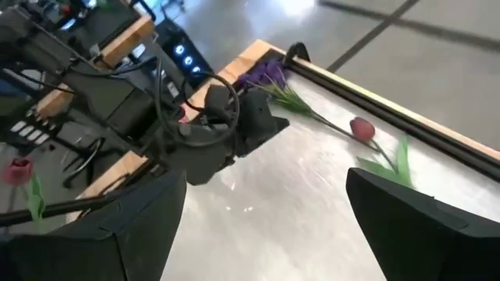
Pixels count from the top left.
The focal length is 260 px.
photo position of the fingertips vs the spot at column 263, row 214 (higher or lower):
higher
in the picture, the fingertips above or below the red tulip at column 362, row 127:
below
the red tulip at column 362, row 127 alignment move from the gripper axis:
right by 18.5 cm / down by 8.1 cm
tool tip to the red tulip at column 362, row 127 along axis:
32.0 cm
